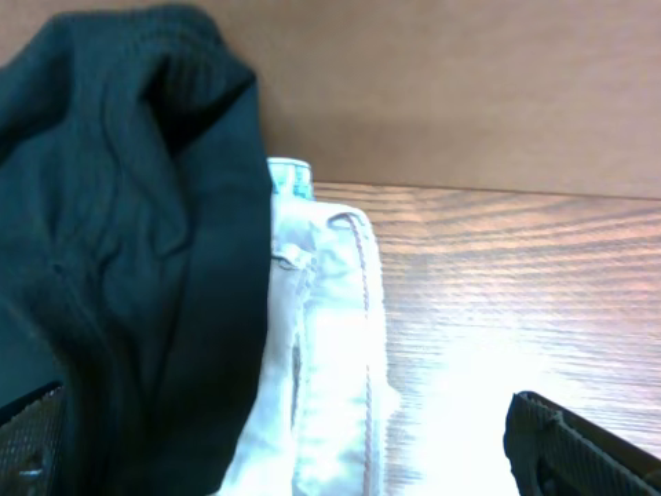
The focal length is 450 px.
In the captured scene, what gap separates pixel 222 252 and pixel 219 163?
3.4cm

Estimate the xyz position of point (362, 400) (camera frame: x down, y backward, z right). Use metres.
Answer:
(0.061, -0.180, 0.013)

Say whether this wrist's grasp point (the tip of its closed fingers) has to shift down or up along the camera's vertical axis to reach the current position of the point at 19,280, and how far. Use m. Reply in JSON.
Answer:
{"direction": "up", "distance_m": 0.025}

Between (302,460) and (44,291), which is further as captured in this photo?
(302,460)

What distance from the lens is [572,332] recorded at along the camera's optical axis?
262 mm

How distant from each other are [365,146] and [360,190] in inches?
2.25

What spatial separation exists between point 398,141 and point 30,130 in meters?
0.164

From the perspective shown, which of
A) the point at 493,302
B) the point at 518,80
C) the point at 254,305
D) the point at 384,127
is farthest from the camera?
the point at 493,302

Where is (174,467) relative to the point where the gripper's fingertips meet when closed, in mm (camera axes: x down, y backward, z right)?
(31, -34, -38)

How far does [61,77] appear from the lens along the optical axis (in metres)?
0.121

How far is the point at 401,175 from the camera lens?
277mm

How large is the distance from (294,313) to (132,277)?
6.5 centimetres

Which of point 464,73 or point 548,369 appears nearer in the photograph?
point 464,73

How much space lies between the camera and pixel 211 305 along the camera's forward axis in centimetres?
14.3

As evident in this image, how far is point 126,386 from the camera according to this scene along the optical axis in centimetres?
11.6

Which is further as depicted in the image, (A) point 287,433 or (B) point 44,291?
(A) point 287,433

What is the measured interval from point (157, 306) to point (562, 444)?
105mm

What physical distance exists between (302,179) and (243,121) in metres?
0.061

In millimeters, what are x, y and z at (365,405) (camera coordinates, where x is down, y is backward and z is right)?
(63, -179, 14)

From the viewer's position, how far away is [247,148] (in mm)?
168

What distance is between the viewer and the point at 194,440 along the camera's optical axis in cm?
13.5

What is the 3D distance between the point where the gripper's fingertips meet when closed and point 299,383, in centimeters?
8.5

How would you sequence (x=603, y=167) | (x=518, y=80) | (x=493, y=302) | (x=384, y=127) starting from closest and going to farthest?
(x=518, y=80)
(x=384, y=127)
(x=603, y=167)
(x=493, y=302)

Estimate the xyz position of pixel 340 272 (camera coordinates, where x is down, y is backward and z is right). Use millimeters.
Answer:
(11, -205, 4)

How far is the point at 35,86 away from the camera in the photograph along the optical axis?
0.397 ft

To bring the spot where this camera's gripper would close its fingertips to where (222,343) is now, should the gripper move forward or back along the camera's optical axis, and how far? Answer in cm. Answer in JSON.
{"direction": "forward", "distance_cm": 4.8}

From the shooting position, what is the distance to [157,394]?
0.414 ft
